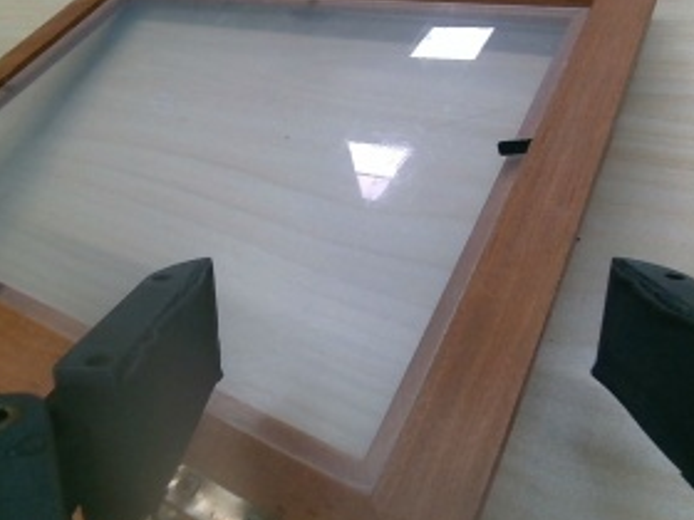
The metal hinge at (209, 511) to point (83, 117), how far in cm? 22.3 centimeters
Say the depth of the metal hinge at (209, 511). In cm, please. 8.8 centimeters
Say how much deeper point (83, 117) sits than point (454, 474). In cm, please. 17.1 centimeters
